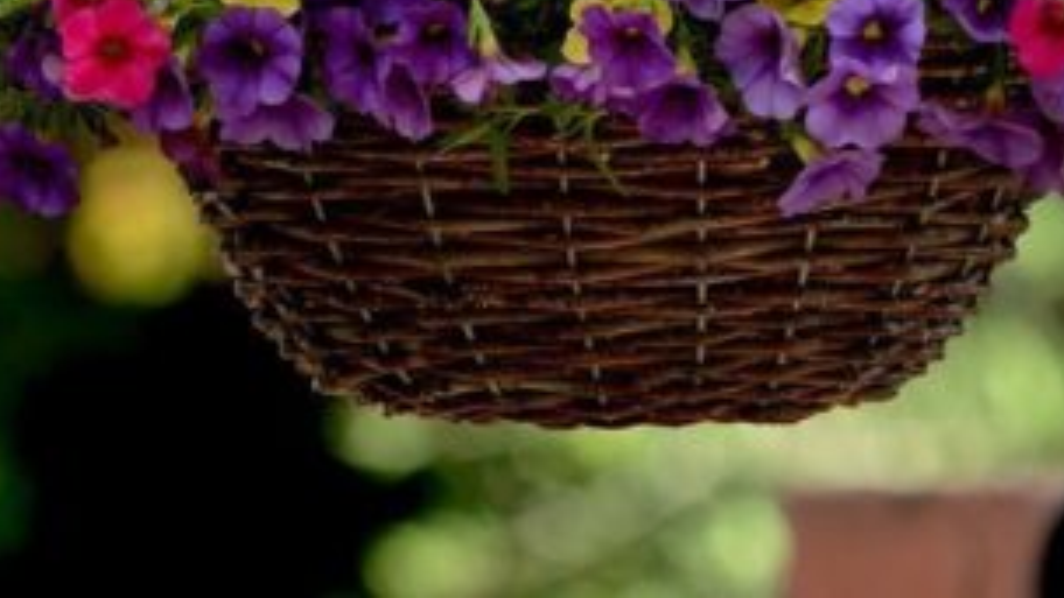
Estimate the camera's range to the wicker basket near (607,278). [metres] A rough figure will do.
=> 2.0 m
